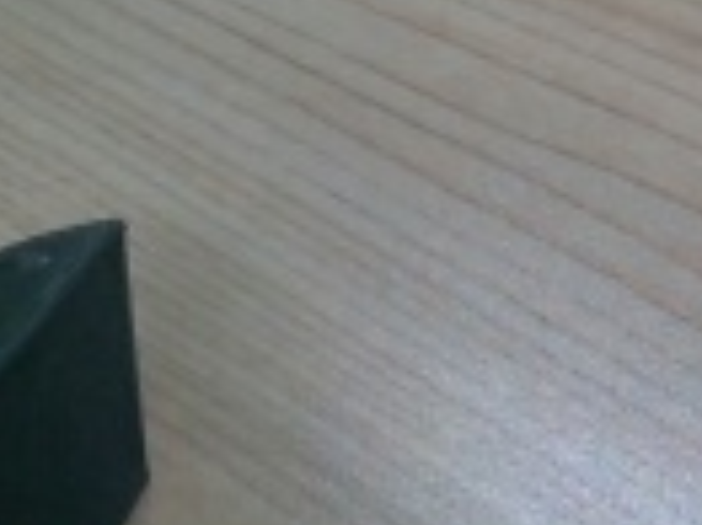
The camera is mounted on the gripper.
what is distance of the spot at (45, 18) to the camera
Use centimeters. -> ~13.2 cm
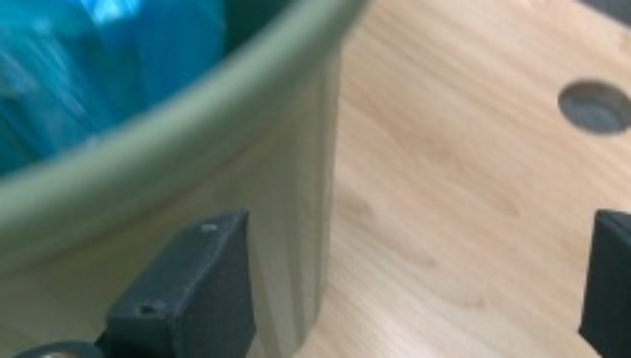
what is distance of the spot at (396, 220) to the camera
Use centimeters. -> ~31.8 cm
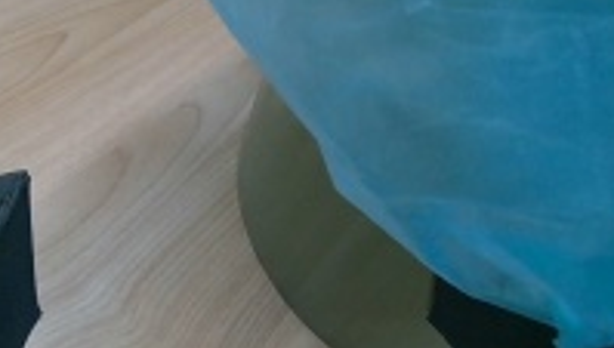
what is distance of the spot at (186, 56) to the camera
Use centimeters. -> ~29.5 cm
